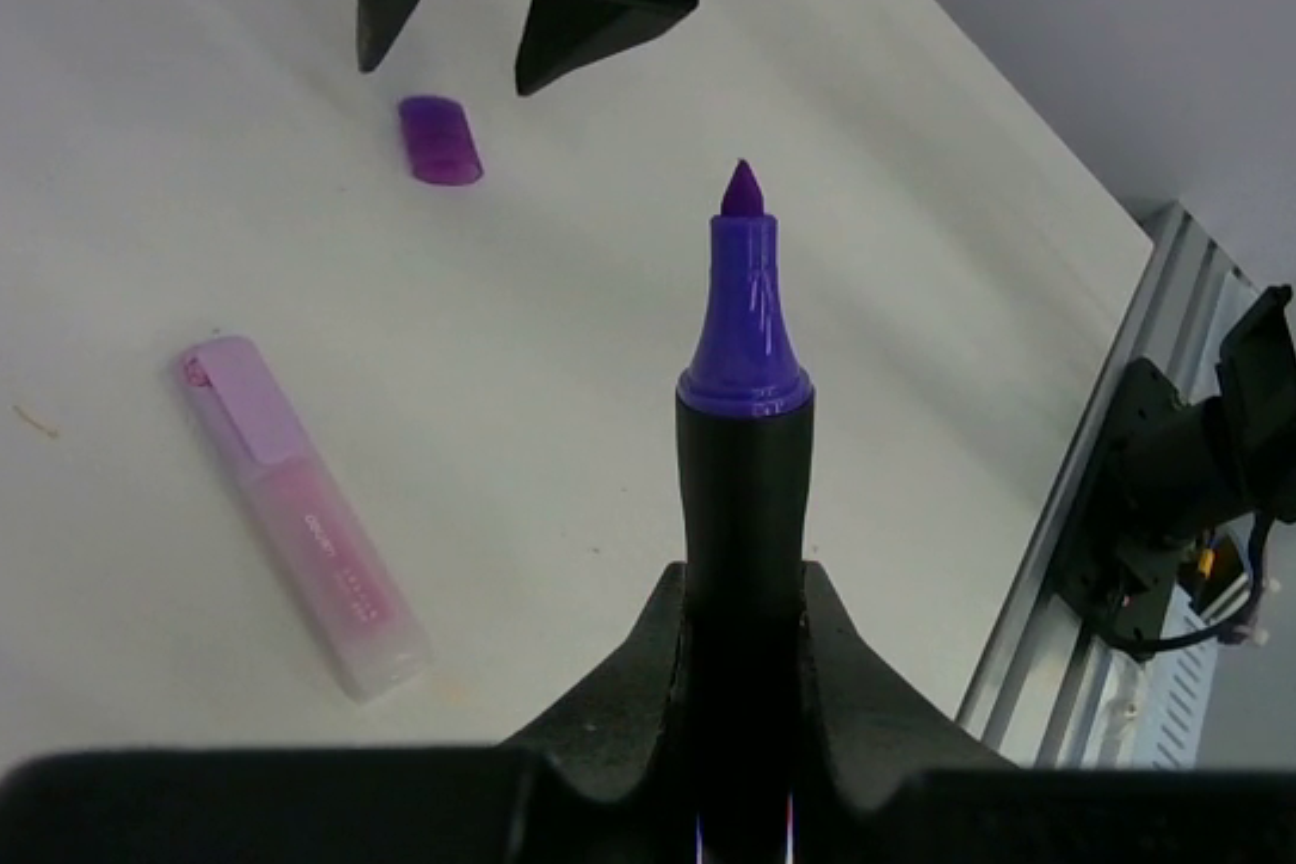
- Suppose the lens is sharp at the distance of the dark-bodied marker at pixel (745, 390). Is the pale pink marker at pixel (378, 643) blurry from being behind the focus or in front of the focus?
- Behind the focus
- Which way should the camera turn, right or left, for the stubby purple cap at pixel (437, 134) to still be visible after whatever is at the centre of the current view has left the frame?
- Left
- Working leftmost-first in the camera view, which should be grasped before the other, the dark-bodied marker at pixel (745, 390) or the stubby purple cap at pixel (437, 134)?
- The stubby purple cap
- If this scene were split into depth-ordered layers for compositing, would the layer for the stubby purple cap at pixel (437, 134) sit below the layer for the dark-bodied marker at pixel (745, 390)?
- Yes
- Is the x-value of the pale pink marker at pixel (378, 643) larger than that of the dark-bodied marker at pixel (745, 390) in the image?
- No
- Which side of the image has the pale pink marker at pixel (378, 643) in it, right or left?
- Left
